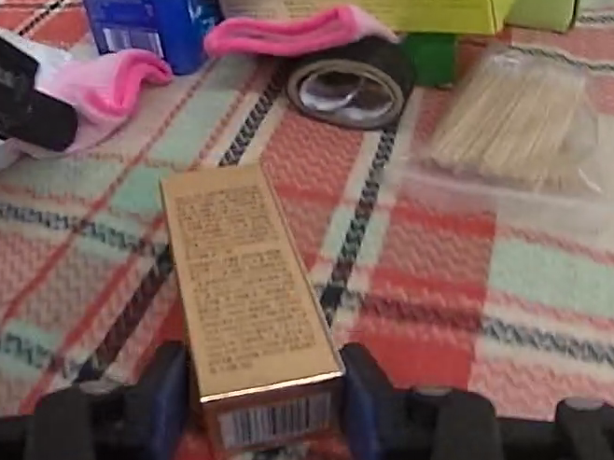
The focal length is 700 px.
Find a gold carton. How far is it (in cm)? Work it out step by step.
Position in the image: (245, 296)
Endpoints: (184, 316), (315, 297)
Size in the image = sqrt((315 - 184)**2 + (316 - 297)**2) = 132 px
True size ~ 2.7 cm
Distance from the camera = focal length * true size / size in the image = 700 * 2.7 / 132 = 14.3 cm
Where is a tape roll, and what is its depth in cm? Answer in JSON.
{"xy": [353, 81], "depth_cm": 24.8}
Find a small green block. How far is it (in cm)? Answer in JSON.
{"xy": [437, 58], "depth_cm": 25.5}
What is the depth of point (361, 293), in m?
0.188
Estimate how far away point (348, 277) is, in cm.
19.4
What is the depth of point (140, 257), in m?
0.206
